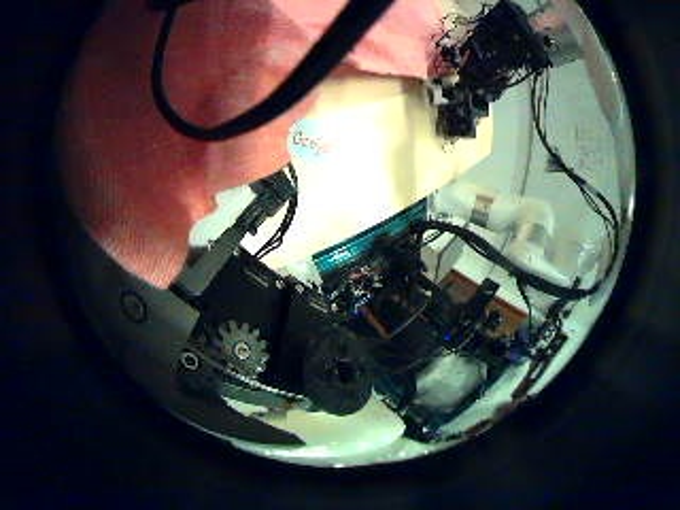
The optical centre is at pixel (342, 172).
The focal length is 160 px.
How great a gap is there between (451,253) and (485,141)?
1.008m

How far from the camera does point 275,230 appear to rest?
0.191 metres

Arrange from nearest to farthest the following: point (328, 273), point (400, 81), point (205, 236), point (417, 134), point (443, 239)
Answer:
1. point (205, 236)
2. point (400, 81)
3. point (417, 134)
4. point (328, 273)
5. point (443, 239)

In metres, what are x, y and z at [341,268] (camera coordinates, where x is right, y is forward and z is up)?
(-0.003, 0.329, -0.218)

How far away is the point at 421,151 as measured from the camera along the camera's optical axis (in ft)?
0.931

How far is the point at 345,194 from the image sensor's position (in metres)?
0.227

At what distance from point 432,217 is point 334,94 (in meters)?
0.436

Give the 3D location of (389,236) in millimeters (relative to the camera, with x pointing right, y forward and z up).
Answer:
(117, 373, -160)

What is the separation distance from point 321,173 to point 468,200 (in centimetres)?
35.0

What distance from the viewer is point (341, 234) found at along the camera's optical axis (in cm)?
24.0

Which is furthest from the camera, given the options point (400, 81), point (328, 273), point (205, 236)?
point (328, 273)

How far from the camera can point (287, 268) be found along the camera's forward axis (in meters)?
0.228

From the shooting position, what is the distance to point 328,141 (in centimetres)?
19.9

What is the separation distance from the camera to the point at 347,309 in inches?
17.78

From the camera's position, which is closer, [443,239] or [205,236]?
[205,236]

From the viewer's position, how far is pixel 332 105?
0.623ft

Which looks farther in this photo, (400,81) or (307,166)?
(400,81)

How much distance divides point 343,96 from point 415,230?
15.71 inches

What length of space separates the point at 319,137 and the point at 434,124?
0.238 metres

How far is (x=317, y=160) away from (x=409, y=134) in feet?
0.539

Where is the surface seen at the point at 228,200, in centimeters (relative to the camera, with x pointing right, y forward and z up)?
(-13.0, 15.7, -3.3)

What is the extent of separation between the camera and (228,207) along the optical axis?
15.8cm

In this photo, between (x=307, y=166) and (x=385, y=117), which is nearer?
(x=307, y=166)
